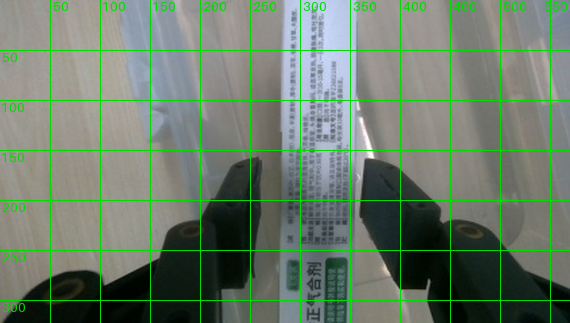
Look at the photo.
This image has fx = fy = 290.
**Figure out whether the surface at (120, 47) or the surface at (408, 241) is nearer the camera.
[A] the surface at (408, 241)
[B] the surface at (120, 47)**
A

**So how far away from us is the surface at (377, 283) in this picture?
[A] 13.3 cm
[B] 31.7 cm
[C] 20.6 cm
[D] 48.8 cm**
C

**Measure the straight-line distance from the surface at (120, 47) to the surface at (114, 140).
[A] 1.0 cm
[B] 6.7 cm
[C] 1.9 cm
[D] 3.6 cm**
B

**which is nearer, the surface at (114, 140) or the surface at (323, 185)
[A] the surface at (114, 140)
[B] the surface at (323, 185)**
B

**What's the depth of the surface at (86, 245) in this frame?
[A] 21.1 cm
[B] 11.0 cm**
A

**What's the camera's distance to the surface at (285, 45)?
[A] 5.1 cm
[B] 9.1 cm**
B

